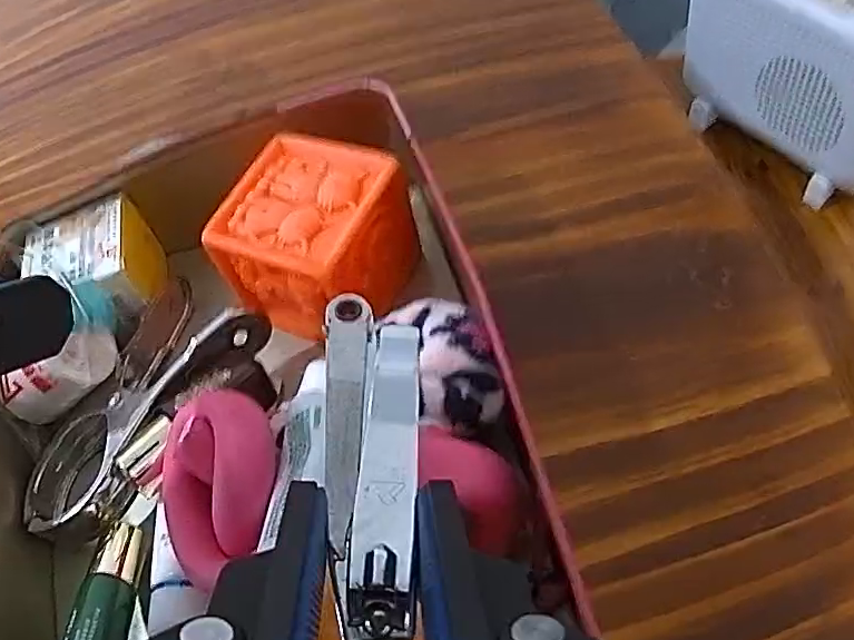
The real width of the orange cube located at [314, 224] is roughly 0.071 m.
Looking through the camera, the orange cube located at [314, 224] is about 0.220 m away.
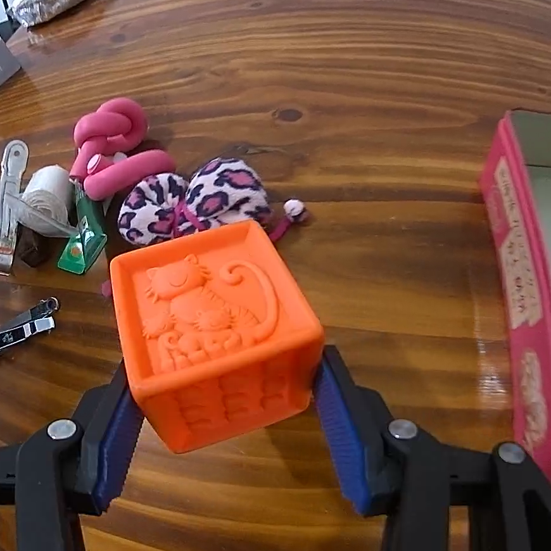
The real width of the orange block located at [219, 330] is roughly 0.052 m.
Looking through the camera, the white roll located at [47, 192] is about 0.243 m away.
